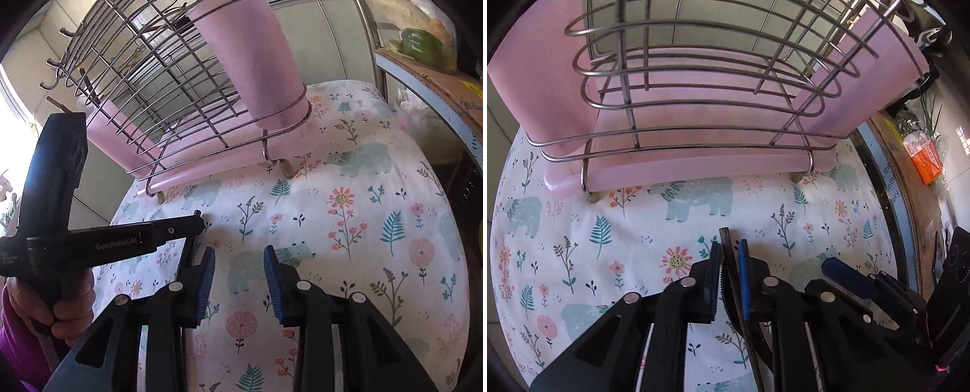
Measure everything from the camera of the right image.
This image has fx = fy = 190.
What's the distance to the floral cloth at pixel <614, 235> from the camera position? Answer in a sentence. In this image, the depth of the floral cloth at pixel <614, 235> is roughly 11.5 centimeters.
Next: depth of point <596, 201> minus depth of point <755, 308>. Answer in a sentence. The front-to-back separation from point <755, 308> back to point <596, 201> is 5.4 centimeters.
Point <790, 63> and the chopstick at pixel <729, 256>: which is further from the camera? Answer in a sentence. As for point <790, 63> and the chopstick at pixel <729, 256>, the farther away is point <790, 63>.
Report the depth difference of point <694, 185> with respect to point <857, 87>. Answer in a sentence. Point <694, 185> sits deeper in the scene than point <857, 87>, by 5.8 centimeters.
